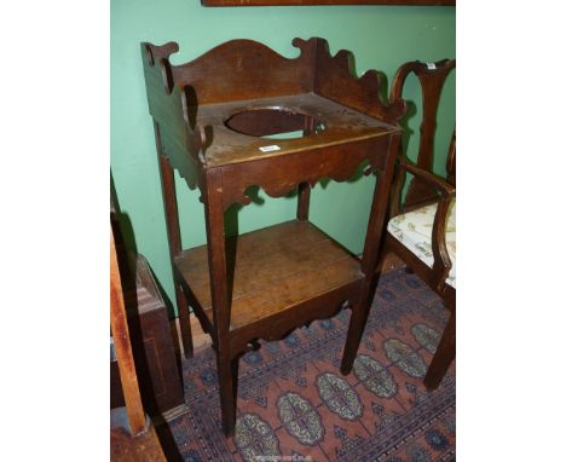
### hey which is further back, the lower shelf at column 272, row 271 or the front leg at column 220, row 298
the lower shelf

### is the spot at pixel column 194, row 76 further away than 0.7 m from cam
yes

